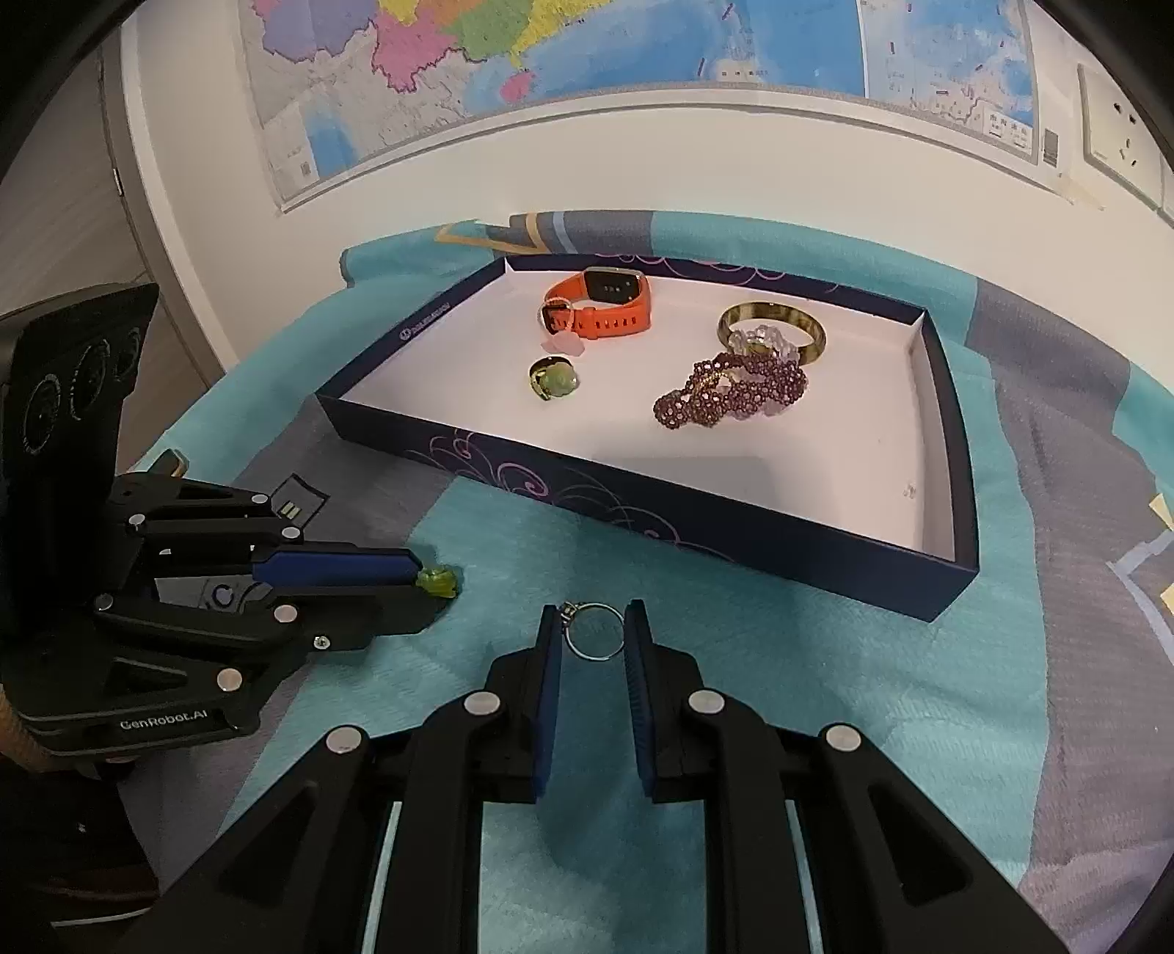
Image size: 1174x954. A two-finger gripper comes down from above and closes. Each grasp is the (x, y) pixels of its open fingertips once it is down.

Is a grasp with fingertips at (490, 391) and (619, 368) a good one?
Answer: Yes

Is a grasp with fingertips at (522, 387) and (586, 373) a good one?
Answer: Yes

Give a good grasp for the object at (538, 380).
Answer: [[522, 360], [588, 404]]

